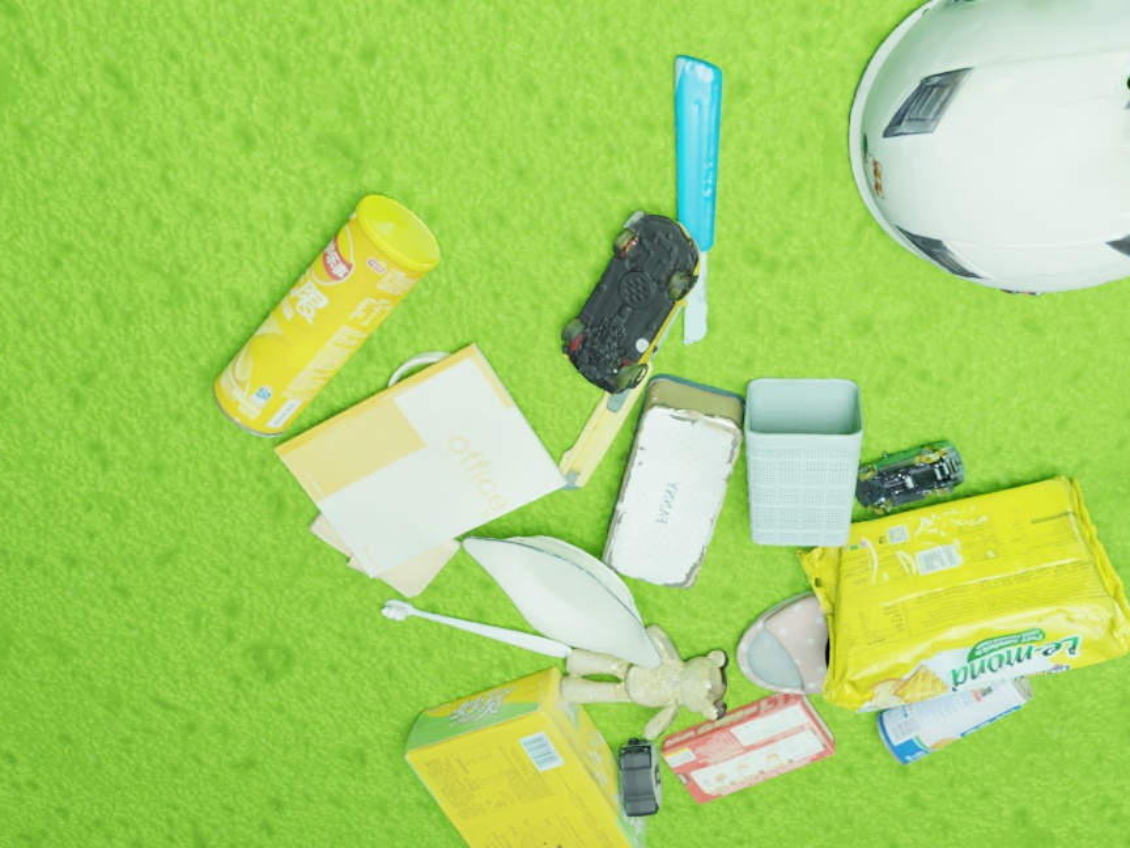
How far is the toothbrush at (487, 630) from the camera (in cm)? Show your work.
Edge pixels: (382, 607), (572, 651)
True size parallel to the image plane ≈ 17.9 cm
Size in the image = √((572 - 382)² + (651 - 607)²) = 195 px
Focal length ≈ 1200 px
Depth = focal length · true size / size in the image = 1200 · 17.9 / 195 = 110.2 cm
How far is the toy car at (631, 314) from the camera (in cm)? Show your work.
Edge pixels: (676, 223), (587, 379)
True size parallel to the image plane ≈ 13.8 cm
Size in the image = √((676 - 587)² + (379 - 223)²) = 180 px
Depth = focal length · true size / size in the image = 1200 · 13.8 / 180 = 92.0 cm
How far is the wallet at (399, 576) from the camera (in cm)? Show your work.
Edge pixels: (308, 527), (454, 555)
True size parallel to the image plane ≈ 13.2 cm
Size in the image = √((454 - 308)² + (555 - 527)²) = 149 px
Depth = focal length · true size / size in the image = 1200 · 13.2 / 149 = 106.3 cm
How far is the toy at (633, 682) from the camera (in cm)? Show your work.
Edge pixels: (571, 652), (725, 713)
True size parallel to the image plane ≈ 15.2 cm
Size in the image = √((725 - 571)² + (713 - 652)²) = 166 px
Depth = focal length · true size / size in the image = 1200 · 15.2 / 166 = 109.9 cm
